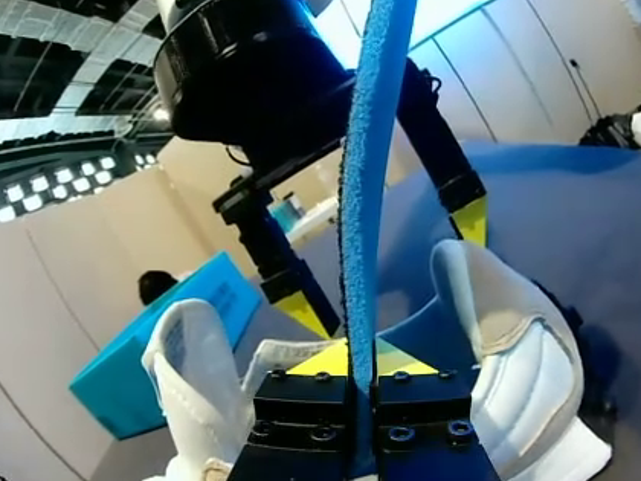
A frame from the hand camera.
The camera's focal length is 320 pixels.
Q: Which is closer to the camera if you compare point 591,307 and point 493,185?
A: Point 591,307
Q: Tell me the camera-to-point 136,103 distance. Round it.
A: 199 inches
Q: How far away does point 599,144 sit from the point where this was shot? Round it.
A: 57 inches
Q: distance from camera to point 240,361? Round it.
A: 19 inches
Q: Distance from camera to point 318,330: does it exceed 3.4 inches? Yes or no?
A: Yes
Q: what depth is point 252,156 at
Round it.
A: 7 inches
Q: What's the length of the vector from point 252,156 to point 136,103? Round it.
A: 257 inches
